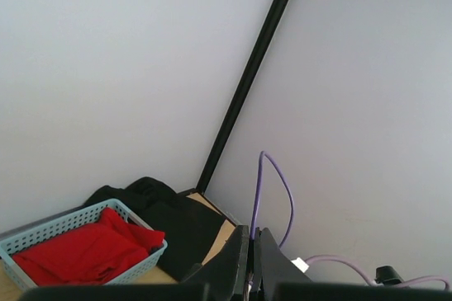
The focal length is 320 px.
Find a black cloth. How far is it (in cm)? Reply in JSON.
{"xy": [192, 225], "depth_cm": 98.3}
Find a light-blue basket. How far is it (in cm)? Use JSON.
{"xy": [44, 232], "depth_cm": 71.9}
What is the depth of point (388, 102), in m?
0.811
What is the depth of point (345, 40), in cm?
83.0
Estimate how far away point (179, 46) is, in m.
0.757
